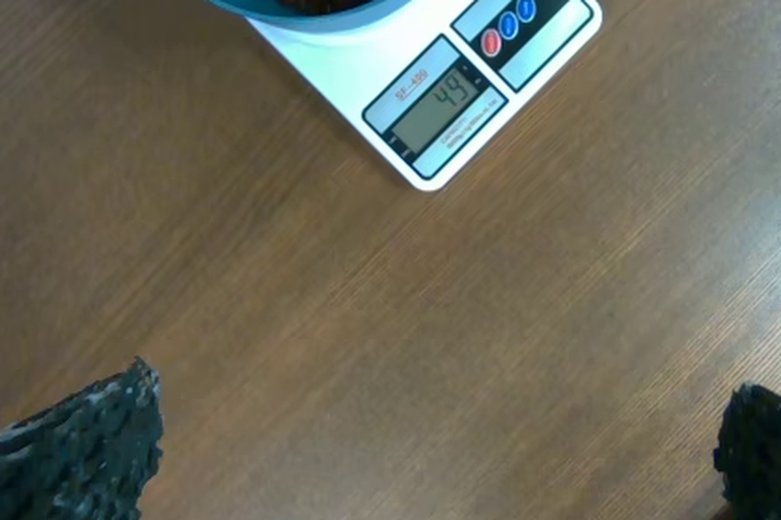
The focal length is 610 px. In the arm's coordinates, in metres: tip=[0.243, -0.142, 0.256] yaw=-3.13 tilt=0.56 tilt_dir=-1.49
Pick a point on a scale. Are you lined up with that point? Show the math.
Scale: pixel (431, 75)
Spot straight below the gripper: (468, 303)
Error right in the image ≈ -0.021 m
Error up in the image ≈ 0.131 m
Image right, in the arm's axes = (cos(yaw), sin(yaw)) = (cos(-3.13), sin(-3.13)) = (-1.000, -0.012)
Image up, in the arm's axes = (-sin(yaw), cos(yaw)) = (0.012, -1.000)
Move = error right · image right + error up · image up = -0.021 · (-1.000, -0.012) + 0.131 · (0.012, -1.000) = (0.023, -0.131) m
Target = tip + move = (0.243, -0.142) + (0.023, -0.131) = (0.266, -0.273) m
Distance to move = √(0.023² + (-0.131)²) = 0.133 m
Lined up (within 0.02 m)? 0.133 ≥ 0.02, so no
